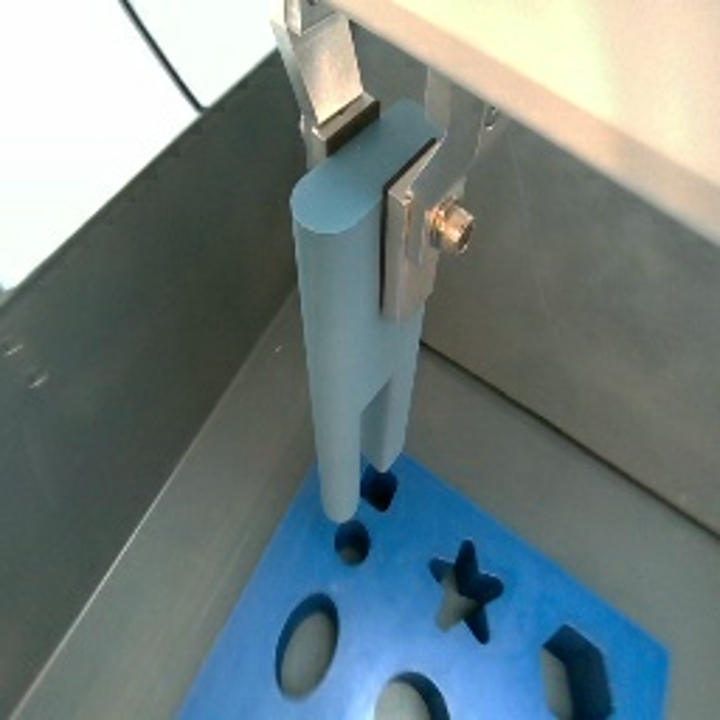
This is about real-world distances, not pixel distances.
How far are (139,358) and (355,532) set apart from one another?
0.171 m

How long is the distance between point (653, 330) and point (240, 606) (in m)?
0.331

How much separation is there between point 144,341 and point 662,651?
0.356 meters

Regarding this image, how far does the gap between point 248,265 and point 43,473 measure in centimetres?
18.2

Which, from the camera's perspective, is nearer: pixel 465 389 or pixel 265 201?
pixel 265 201

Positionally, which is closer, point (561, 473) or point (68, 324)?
point (68, 324)

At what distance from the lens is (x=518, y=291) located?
1.191 ft

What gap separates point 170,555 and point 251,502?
6.3 centimetres

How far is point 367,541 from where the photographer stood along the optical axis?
287mm

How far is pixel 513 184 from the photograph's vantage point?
35.3 centimetres

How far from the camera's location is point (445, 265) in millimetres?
382

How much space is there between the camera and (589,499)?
350 mm

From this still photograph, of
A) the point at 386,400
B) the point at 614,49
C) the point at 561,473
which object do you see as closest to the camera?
the point at 614,49

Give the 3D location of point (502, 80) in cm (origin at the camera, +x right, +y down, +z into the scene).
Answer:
(2.5, -3.5, 7.2)

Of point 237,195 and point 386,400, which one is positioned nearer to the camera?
point 386,400

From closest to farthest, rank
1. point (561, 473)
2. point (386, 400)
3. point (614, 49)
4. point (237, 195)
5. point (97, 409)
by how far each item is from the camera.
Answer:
point (614, 49) → point (386, 400) → point (97, 409) → point (237, 195) → point (561, 473)

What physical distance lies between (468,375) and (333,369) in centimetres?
27.2

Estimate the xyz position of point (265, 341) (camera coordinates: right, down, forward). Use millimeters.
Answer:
(-78, -12, 398)

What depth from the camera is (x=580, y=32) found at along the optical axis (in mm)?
64

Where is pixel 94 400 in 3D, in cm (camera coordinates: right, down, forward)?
(-16.2, 1.9, 27.4)

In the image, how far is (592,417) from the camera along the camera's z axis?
35.7 centimetres

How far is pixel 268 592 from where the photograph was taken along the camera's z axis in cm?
26.2

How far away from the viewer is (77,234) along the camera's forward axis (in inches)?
9.67
